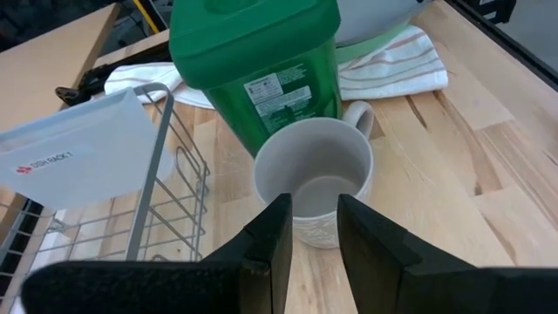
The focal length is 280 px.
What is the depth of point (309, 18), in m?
0.203
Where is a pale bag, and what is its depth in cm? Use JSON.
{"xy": [78, 157], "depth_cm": 28.8}
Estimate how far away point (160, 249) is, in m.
0.342
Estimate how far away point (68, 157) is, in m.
0.286
